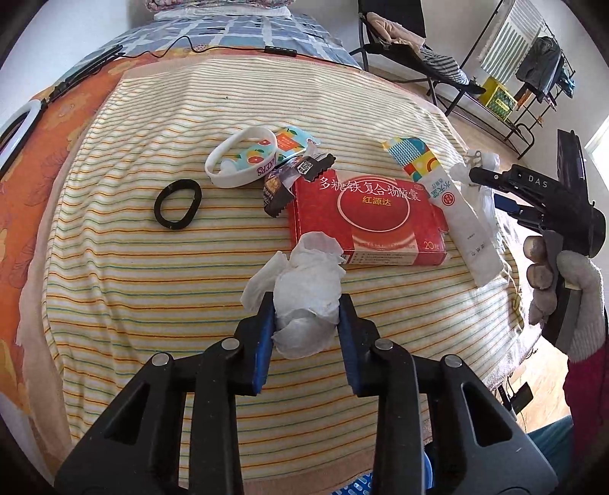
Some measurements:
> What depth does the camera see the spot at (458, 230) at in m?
The camera is 0.209 m from the spot at (458, 230).
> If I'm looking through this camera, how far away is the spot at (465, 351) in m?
About 0.165 m.
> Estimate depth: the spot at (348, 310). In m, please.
Close to 0.096 m.
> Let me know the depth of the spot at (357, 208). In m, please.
About 0.173 m from the camera.
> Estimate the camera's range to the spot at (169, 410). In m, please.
Somewhere near 0.045 m.
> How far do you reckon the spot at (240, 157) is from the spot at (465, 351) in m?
Somewhere around 0.271 m.
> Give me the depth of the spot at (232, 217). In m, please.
The spot at (232, 217) sits about 0.164 m away.
